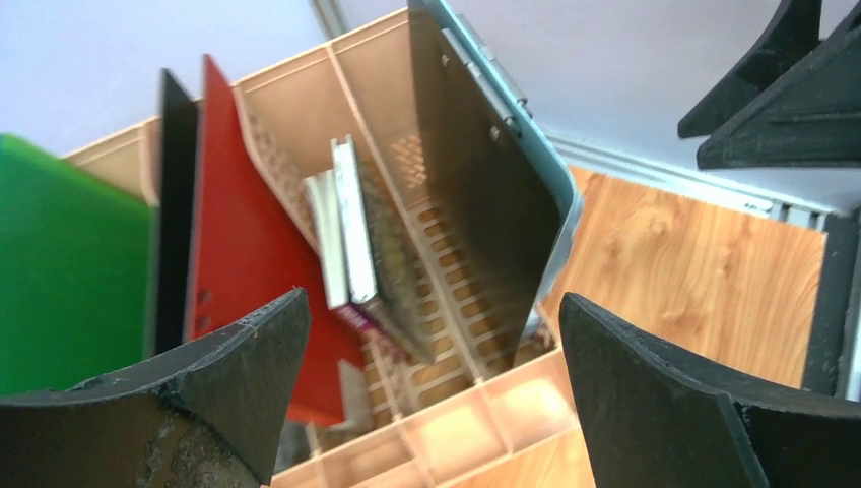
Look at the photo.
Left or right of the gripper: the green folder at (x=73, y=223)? left
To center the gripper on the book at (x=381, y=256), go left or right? left
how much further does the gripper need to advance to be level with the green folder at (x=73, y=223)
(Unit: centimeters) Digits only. 13.7
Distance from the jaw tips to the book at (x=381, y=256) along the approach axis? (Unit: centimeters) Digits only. 13.1
